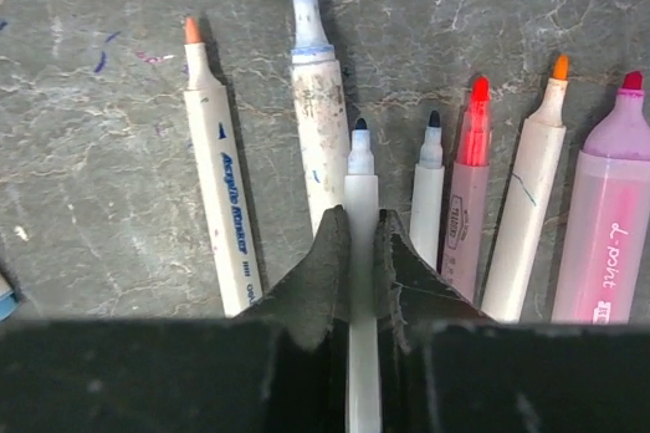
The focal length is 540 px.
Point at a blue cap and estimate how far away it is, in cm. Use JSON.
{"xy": [0, 307], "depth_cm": 17.7}
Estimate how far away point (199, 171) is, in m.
0.165
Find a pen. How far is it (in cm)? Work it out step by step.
Location: (215, 154)
Endpoints: (198, 169), (239, 161)
Size in the image = √((239 - 198)² + (169 - 161)²) = 42 px
True size ≈ 1.3 cm
Depth = focal length · true size / size in the image = 540 · 1.3 / 42 = 16.7 cm
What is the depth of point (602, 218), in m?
0.160
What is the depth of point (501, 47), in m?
0.162
